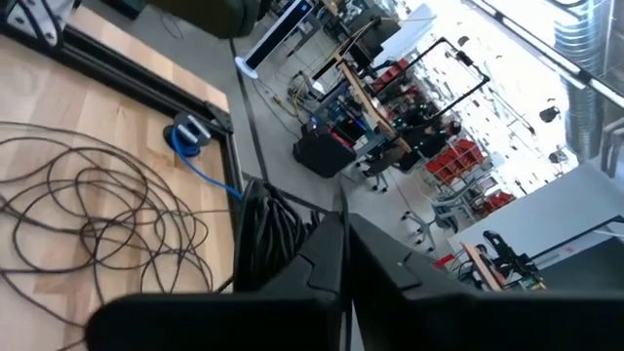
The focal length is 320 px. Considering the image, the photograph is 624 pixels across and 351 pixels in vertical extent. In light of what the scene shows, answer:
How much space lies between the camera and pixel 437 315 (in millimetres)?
42

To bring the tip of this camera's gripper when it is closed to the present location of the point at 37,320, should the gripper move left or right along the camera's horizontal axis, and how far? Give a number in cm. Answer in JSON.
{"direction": "left", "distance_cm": 23.3}

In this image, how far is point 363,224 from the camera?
9.1cm

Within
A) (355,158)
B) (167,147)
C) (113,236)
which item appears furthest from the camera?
(355,158)

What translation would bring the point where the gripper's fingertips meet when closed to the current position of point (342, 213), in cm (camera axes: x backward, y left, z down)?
(1.0, 0.1, -0.6)

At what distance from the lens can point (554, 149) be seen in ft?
13.88

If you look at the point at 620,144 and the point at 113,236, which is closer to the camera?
the point at 113,236

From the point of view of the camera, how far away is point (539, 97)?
4169 mm

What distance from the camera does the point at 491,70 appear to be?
4.24m

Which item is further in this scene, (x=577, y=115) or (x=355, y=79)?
(x=577, y=115)

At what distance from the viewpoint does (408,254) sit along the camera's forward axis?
0.234 feet

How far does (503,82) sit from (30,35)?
5003 mm

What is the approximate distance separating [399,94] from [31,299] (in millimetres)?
3720

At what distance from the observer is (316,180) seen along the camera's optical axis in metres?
2.92

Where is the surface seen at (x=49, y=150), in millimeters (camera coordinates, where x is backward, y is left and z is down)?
(-344, 289, -25)

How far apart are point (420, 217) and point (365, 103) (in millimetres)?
2085

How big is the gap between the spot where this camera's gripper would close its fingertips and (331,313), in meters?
0.07

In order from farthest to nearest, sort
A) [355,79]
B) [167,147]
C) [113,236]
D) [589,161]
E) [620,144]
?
[589,161] > [620,144] > [355,79] > [167,147] > [113,236]

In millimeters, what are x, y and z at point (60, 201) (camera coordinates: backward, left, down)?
(-322, 258, 29)

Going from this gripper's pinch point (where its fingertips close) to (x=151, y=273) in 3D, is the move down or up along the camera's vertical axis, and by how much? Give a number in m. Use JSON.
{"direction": "down", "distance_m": 0.093}

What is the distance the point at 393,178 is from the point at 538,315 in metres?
5.07

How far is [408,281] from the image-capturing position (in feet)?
0.20

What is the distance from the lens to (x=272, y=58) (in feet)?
13.63

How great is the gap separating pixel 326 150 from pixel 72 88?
250.3cm

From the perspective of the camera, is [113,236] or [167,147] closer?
[113,236]

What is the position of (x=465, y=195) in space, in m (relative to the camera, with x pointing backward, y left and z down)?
(-4.607, -2.273, 0.328)

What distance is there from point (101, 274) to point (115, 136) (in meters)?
0.20
